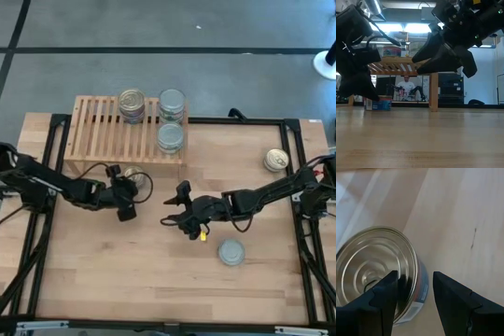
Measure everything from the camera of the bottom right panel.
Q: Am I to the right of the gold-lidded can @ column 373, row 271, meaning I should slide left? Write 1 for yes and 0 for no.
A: 1
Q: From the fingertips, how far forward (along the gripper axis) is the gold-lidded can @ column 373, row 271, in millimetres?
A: 12 mm
